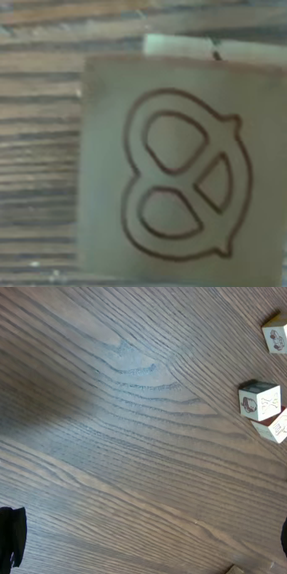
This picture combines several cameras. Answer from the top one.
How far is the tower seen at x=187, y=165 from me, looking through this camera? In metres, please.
0.073 metres
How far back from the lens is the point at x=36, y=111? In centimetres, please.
14.4 centimetres
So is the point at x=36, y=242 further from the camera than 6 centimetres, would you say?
yes
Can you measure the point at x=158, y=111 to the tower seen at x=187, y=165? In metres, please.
0.008 metres
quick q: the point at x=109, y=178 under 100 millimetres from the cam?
yes
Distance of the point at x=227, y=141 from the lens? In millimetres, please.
72 millimetres
